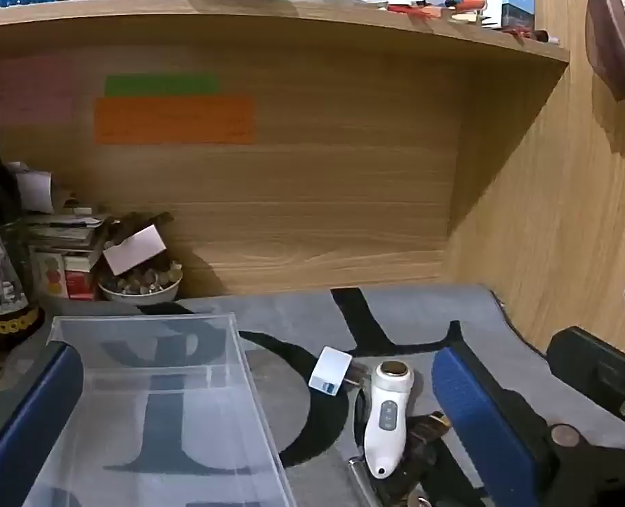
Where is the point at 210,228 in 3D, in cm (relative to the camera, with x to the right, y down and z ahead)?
(-13.8, -3.4, 55.7)

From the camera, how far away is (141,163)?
500 mm

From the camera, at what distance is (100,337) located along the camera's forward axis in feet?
1.082

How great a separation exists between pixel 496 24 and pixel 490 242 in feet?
0.956

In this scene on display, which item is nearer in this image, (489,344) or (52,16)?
(52,16)

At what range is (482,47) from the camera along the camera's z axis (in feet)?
1.220

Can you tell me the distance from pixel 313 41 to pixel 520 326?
434mm

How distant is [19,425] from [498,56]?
20.69 inches

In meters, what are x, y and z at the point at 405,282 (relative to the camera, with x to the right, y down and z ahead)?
(0.152, 0.048, 0.676)

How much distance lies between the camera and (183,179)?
0.523m

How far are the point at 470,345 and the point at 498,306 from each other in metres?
0.082

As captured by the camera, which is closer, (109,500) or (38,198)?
(109,500)

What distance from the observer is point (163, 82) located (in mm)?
470

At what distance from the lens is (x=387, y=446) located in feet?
0.975

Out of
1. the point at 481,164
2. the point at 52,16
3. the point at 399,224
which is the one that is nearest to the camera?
the point at 52,16

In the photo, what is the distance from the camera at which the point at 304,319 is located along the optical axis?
51.4 centimetres

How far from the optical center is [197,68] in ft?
1.559
